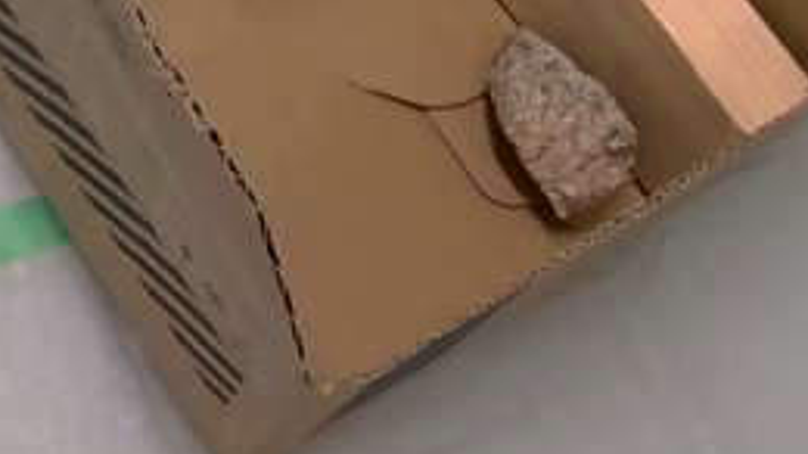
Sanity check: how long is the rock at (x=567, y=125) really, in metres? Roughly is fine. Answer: 0.07
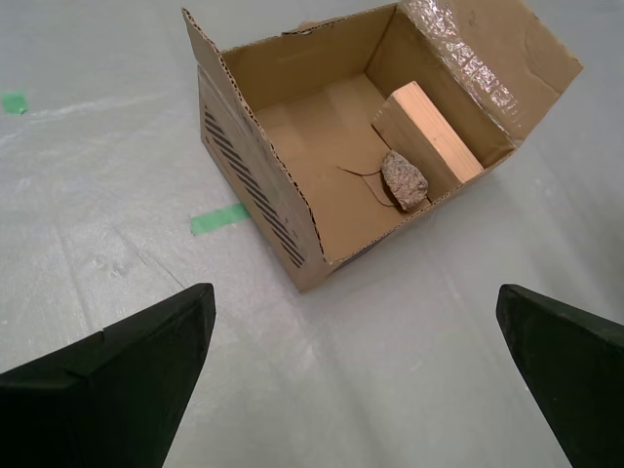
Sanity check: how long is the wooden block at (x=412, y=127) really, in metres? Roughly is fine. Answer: 0.12
